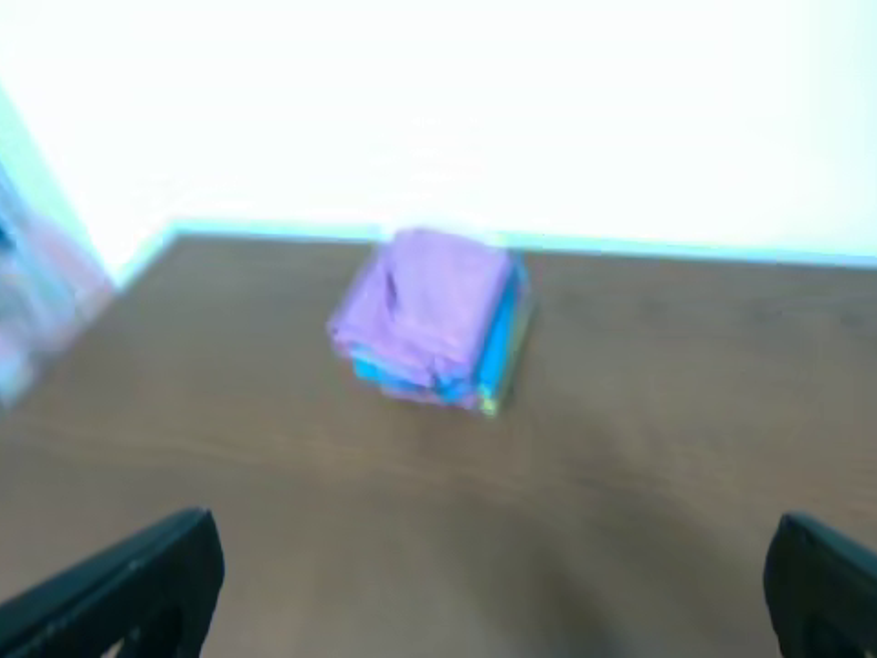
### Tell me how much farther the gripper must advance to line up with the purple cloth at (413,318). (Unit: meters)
about 0.351 m

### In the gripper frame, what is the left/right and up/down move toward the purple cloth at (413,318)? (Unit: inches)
left 2.3 in / down 4.9 in

